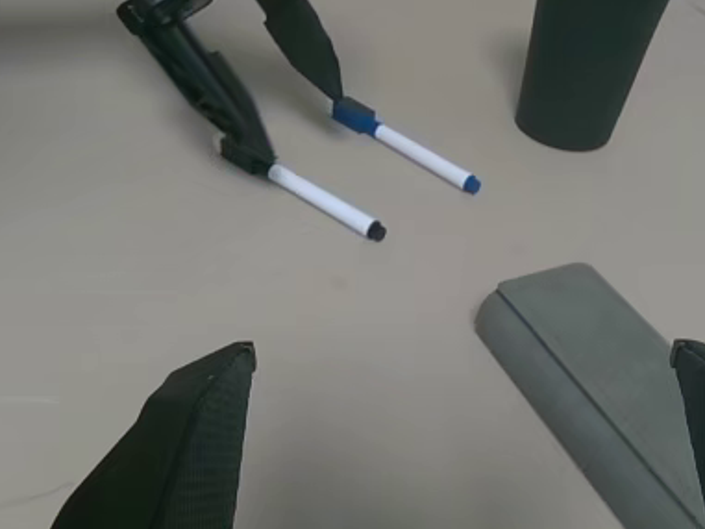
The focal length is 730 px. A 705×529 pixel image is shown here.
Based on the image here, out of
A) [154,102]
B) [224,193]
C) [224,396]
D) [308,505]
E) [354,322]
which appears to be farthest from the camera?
[154,102]

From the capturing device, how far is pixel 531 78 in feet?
1.480

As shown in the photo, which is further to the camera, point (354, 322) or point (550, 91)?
point (550, 91)

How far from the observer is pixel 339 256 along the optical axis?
1.167 feet

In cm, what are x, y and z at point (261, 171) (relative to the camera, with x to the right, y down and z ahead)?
(-4.7, -4.9, 39.4)

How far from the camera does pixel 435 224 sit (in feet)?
1.259

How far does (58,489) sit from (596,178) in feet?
1.102

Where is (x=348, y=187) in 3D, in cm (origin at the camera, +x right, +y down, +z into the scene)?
(-0.1, -4.1, 40.4)

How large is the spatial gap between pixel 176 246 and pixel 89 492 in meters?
0.270

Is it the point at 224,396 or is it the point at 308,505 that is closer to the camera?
the point at 224,396

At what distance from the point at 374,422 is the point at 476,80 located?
0.326m

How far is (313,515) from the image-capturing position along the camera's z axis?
24.4cm

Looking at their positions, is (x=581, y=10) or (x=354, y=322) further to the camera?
(x=581, y=10)

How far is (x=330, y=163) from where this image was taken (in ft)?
1.385

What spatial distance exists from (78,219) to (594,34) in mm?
289

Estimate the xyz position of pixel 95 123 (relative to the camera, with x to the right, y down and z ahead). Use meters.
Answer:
(-0.146, -0.080, 0.433)

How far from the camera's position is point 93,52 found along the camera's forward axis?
0.504 meters

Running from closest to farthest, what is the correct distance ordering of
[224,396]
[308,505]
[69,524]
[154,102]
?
[69,524], [224,396], [308,505], [154,102]

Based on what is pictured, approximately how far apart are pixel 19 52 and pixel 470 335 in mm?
359

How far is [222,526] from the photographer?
0.349 feet

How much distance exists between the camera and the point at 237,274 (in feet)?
1.113

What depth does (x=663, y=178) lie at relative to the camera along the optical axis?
0.442 m

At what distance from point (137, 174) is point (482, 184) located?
7.40 inches
